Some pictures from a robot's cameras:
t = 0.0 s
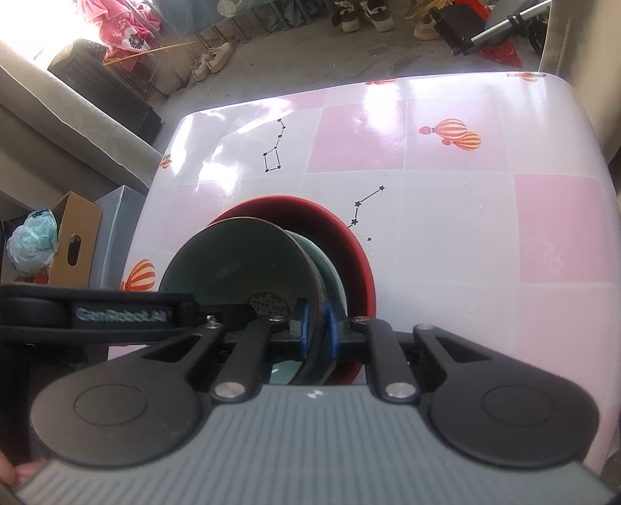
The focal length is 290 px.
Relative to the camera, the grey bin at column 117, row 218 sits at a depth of 65.7 centimeters.
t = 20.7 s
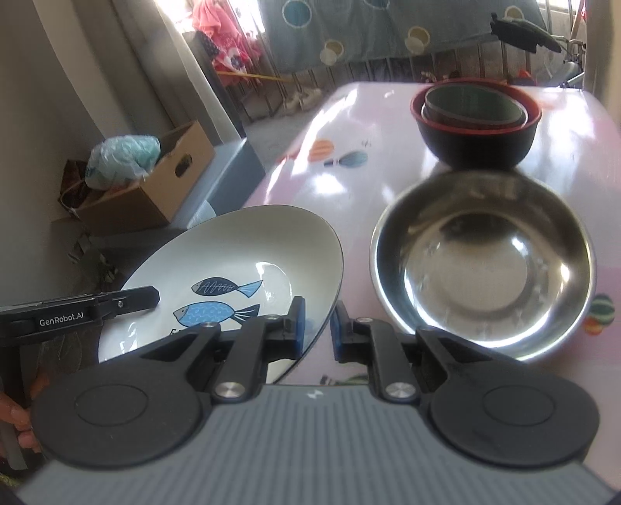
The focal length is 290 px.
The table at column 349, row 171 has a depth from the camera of 41.2 centimeters.
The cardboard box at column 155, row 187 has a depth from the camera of 66.3 centimeters.
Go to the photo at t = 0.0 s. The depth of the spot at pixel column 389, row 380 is 6.1 centimeters.
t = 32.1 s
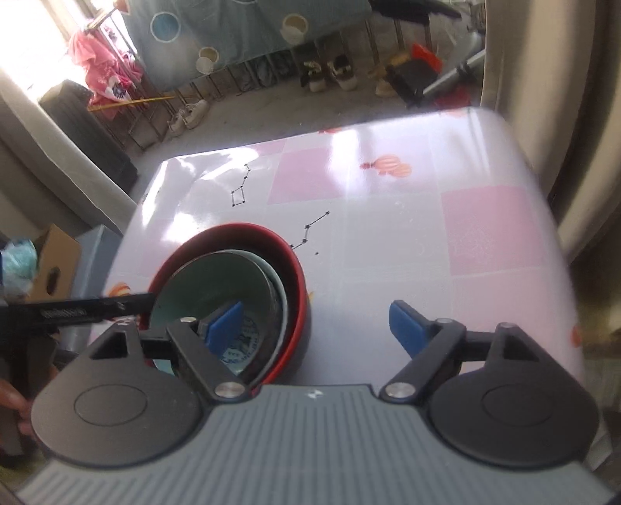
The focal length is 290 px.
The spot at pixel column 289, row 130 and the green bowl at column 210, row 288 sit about 123.9 centimeters from each other.
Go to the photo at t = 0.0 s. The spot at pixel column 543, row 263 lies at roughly 20.2 centimeters from the camera.
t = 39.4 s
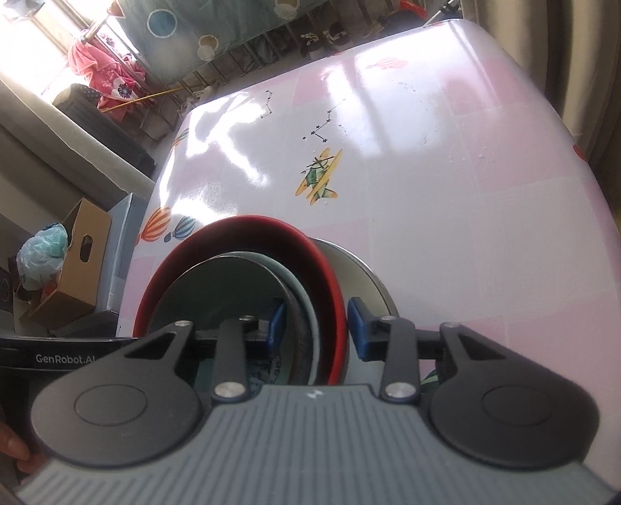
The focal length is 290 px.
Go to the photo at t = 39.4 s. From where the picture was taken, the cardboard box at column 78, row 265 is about 61.3 centimeters away.
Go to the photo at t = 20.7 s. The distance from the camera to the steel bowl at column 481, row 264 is 24.6 centimeters.
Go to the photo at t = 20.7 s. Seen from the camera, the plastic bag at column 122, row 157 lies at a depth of 76.4 centimeters.
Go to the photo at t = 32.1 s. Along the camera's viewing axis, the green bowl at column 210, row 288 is 18.6 centimeters out.
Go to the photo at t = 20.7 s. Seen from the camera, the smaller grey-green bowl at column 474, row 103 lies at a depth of 30.5 centimeters.
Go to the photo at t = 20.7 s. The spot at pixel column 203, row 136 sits 83.5 centimeters from the camera.
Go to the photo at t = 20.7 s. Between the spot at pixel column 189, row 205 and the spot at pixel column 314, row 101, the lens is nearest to the spot at pixel column 189, row 205.
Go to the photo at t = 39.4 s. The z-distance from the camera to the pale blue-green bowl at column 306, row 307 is 14.6 centimeters.
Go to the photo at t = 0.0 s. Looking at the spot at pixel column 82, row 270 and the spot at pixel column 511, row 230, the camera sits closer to the spot at pixel column 511, row 230.
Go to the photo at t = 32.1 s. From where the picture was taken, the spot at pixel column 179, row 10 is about 122.8 centimeters away.
